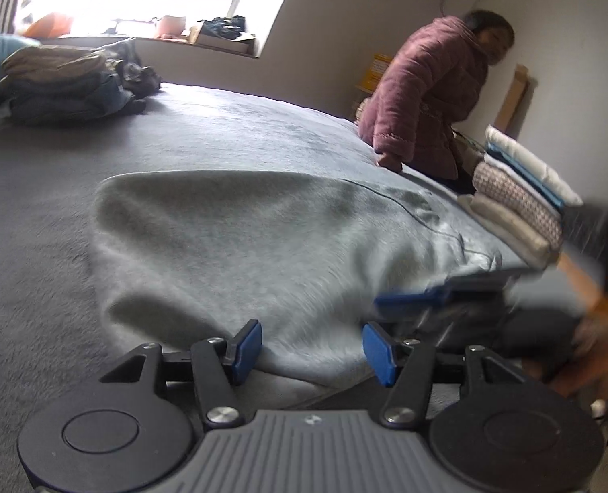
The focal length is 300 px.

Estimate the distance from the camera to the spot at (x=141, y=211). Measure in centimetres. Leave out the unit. 20.2
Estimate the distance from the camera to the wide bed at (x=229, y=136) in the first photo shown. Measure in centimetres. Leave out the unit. 47.4
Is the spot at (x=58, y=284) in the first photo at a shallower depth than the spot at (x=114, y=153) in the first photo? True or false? True
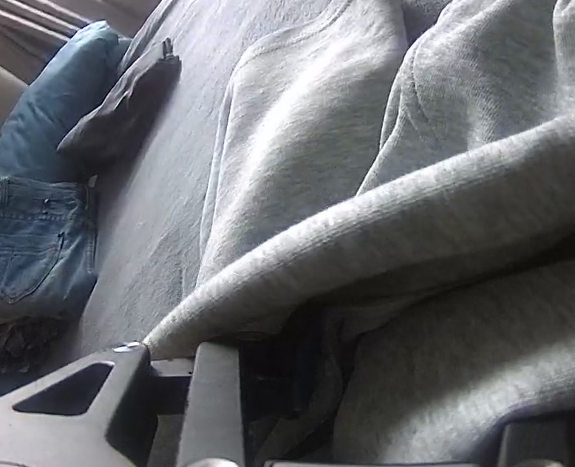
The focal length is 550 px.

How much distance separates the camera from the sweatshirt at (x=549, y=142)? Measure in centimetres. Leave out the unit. 7.7
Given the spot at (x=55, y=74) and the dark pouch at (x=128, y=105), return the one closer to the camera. dark pouch at (x=128, y=105)
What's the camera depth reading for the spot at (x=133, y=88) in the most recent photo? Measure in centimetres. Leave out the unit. 68.7
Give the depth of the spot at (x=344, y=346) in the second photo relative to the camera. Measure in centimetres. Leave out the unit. 10.8
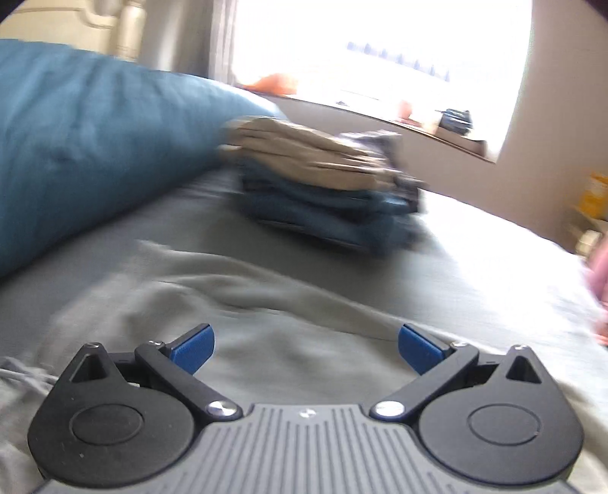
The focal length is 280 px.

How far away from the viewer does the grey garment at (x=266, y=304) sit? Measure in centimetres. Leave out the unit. 22.5
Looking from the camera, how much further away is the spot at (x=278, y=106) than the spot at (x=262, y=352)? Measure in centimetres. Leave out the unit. 113.8
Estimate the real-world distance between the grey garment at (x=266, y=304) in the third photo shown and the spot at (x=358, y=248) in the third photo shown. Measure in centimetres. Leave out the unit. 15.1
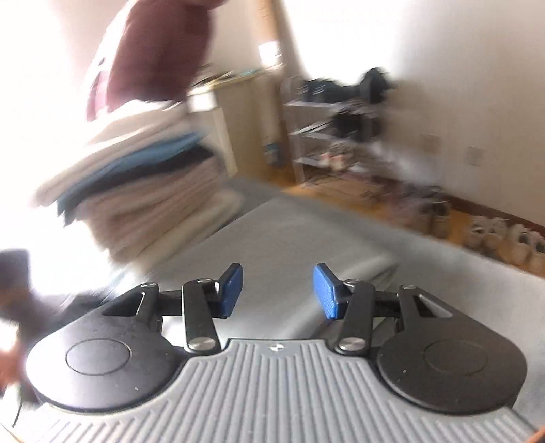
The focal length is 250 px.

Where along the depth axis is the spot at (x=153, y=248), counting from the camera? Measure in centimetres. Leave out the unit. 26.0
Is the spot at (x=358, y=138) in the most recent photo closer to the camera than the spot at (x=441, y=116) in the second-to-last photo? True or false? True
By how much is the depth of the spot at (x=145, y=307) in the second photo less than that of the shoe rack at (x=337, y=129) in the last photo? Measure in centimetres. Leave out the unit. 71.7
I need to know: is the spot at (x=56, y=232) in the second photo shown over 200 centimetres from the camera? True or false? False
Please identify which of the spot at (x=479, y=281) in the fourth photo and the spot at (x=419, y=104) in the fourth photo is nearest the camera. spot at (x=479, y=281) in the fourth photo
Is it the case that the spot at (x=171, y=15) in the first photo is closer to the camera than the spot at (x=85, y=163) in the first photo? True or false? False
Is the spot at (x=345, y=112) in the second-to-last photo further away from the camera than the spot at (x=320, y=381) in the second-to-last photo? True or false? True
